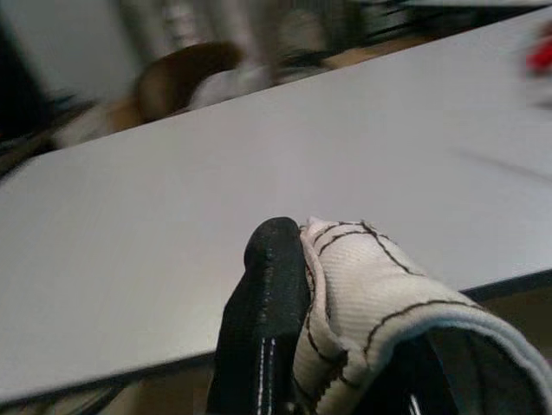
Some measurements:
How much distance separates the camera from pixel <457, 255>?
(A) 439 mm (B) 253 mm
B
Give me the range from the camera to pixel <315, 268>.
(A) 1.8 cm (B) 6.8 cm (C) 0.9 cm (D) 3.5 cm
B
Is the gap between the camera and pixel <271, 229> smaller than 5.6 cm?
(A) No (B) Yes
A
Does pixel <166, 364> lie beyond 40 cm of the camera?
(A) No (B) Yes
A
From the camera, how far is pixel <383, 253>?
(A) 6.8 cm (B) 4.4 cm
A
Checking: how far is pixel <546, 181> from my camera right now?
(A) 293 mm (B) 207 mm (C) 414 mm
A
